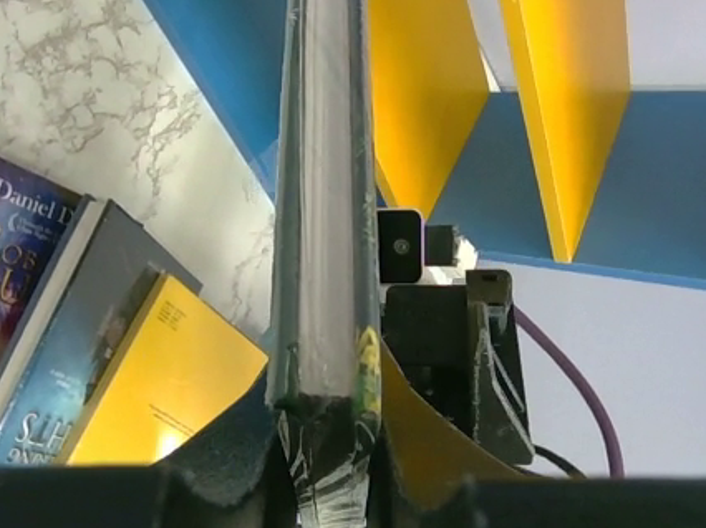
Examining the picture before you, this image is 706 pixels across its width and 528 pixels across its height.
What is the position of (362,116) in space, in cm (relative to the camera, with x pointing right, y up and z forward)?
(0.1, 2.3, 10.1)

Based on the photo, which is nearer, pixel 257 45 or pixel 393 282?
pixel 393 282

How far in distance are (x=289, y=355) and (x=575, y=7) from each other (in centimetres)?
41.4

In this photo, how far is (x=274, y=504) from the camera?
77mm

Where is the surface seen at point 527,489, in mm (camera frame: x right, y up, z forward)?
(9, -12, 34)

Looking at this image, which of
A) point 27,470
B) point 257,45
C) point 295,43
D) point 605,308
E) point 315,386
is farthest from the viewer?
point 605,308

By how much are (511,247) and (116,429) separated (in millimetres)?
326

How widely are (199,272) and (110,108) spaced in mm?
157

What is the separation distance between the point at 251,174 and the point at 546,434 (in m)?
0.56

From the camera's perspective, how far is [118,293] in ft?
1.40

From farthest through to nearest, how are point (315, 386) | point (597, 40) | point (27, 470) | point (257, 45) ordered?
point (257, 45) → point (597, 40) → point (315, 386) → point (27, 470)

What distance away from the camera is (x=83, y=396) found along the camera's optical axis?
41.1 cm

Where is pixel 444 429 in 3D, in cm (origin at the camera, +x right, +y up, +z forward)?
(1.3, -2.4, 9.5)

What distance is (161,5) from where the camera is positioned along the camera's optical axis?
0.47 metres

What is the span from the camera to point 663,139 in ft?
1.77

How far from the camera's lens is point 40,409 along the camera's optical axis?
37.7 cm

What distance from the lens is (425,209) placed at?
57.3cm

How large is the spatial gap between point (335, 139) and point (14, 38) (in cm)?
37.9

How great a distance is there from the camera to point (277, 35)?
22.73 inches

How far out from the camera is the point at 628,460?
2.714 ft

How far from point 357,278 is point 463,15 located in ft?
1.83

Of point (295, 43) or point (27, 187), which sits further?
point (27, 187)
